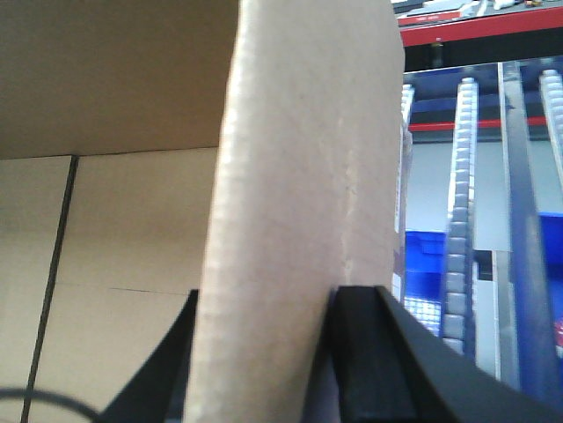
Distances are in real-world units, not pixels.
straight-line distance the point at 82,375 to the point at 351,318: 13.5 in.
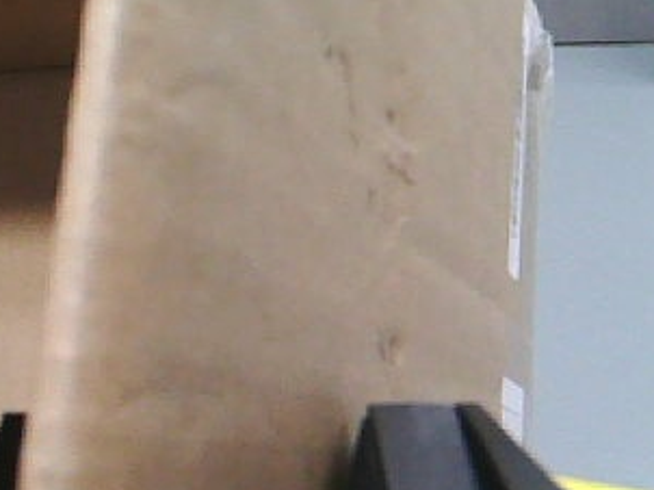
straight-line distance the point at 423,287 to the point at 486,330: 2.1 in.
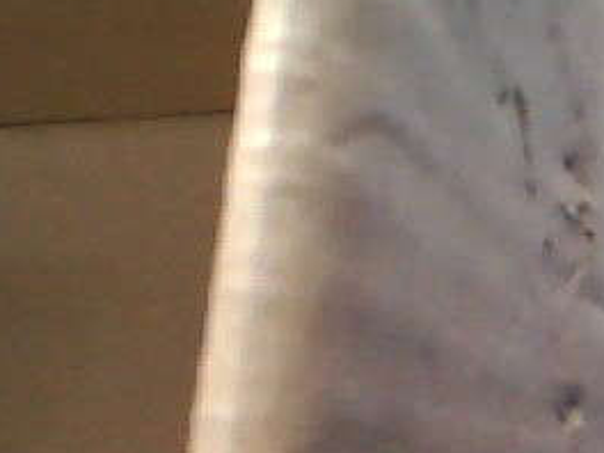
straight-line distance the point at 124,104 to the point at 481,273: 11.3 in.
